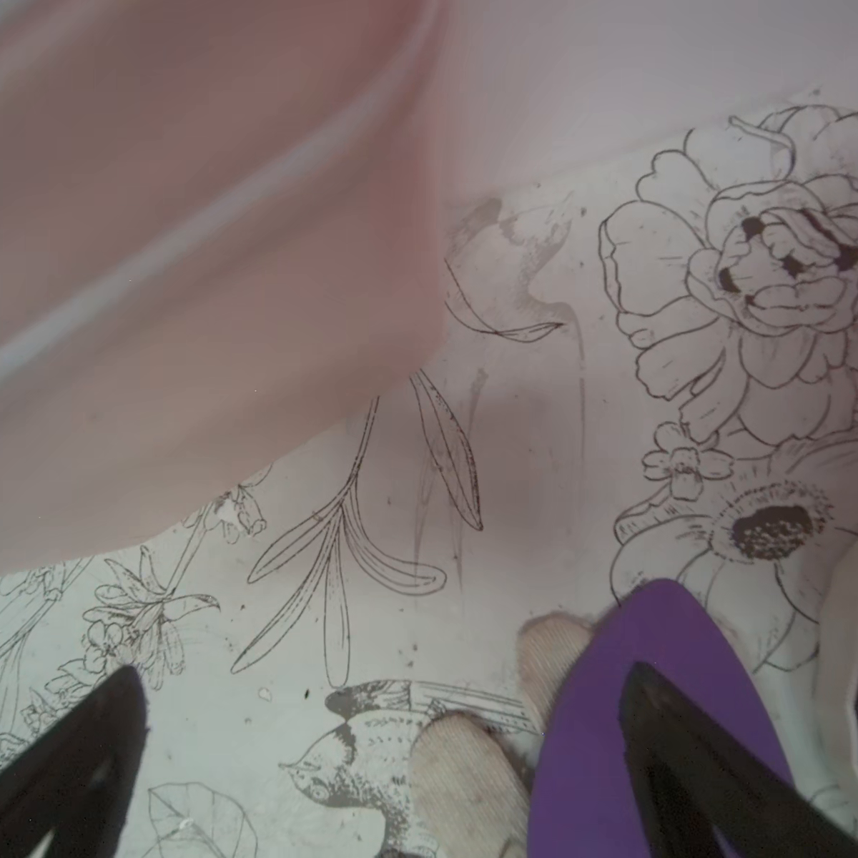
| Fingers up or down in cam image for the purple brush at x=596, y=713 | down |
| the purple brush at x=596, y=713 L/R | right |
